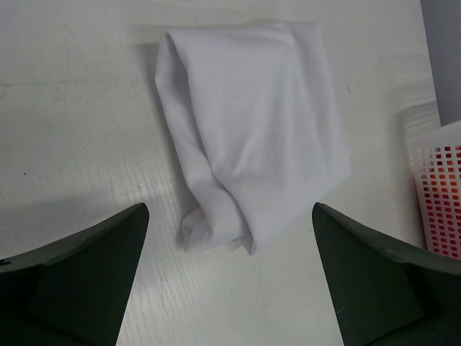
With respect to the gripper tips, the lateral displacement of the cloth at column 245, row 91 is 13 mm to the right.
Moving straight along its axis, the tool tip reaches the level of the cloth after 122 mm.
